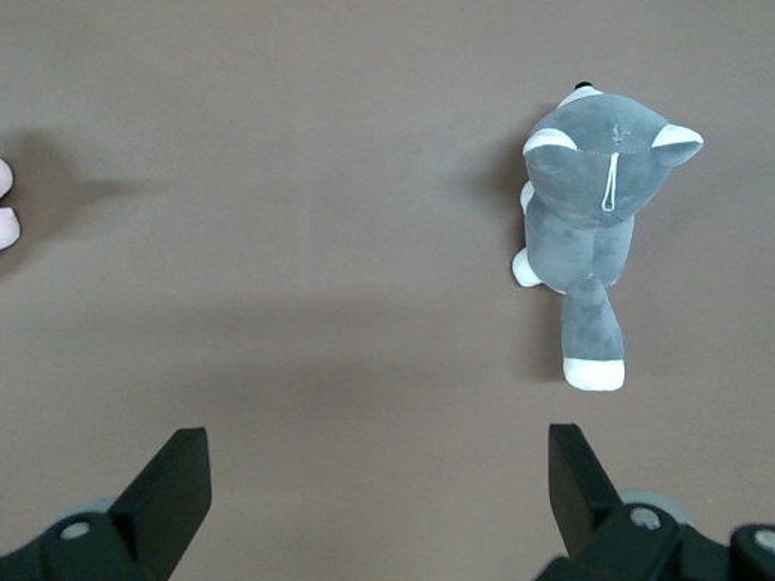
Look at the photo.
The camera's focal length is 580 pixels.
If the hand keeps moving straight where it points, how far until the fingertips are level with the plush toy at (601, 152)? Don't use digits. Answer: Twelve inches
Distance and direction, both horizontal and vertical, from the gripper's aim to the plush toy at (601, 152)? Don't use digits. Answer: Right: six inches; up: three inches
